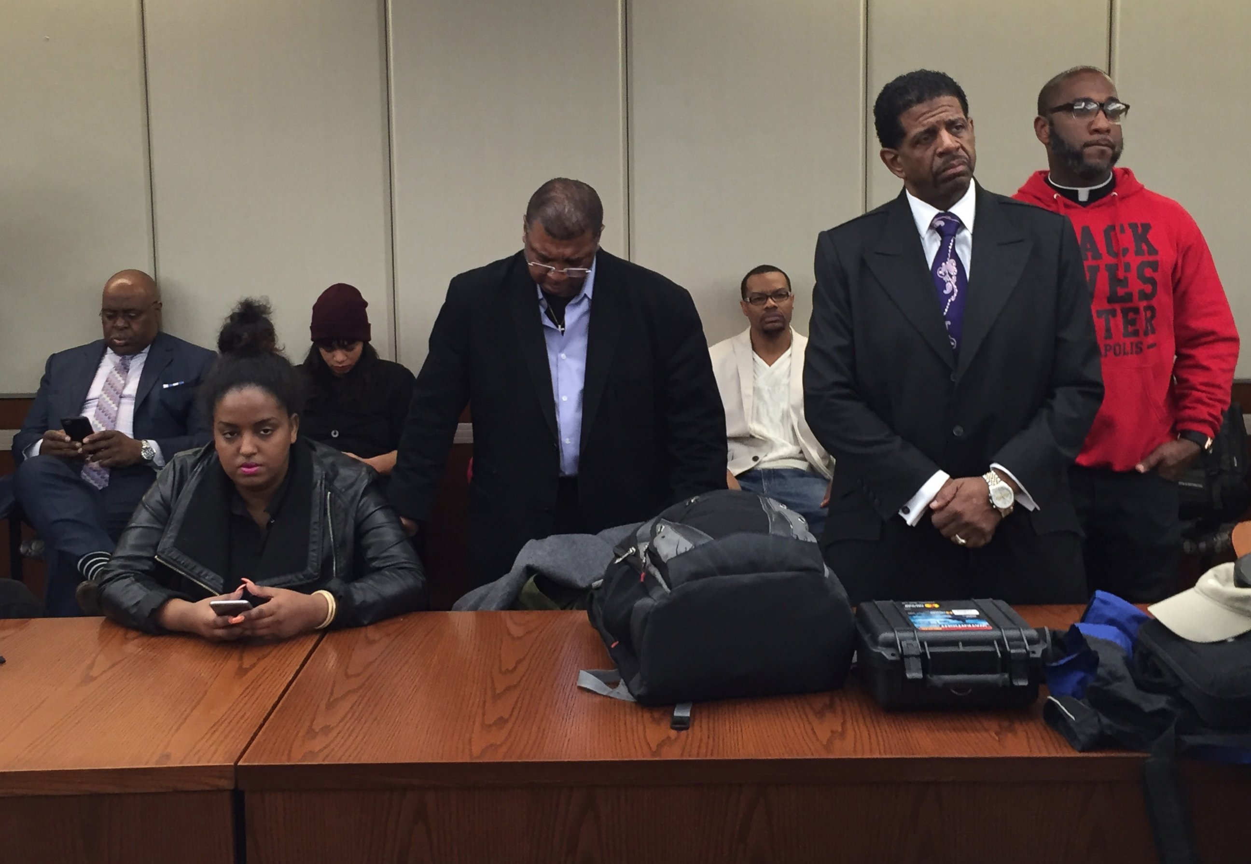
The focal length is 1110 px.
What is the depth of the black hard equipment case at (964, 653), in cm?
144.3
